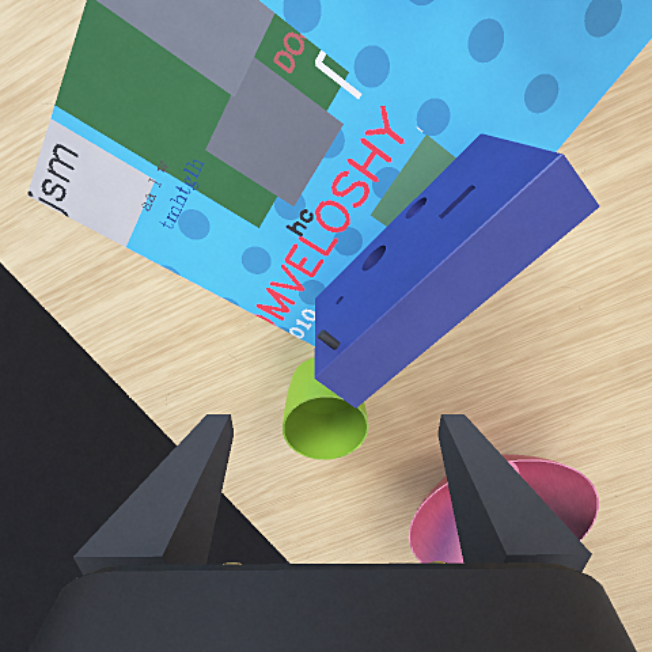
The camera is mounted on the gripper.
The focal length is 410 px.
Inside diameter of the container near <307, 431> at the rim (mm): 46
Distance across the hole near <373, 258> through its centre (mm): 16
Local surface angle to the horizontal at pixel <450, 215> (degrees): 87
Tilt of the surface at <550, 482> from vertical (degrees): 46
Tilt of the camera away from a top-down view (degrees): 30
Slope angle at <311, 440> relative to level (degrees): 89
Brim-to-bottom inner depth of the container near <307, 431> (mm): 36
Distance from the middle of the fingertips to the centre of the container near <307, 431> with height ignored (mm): 78
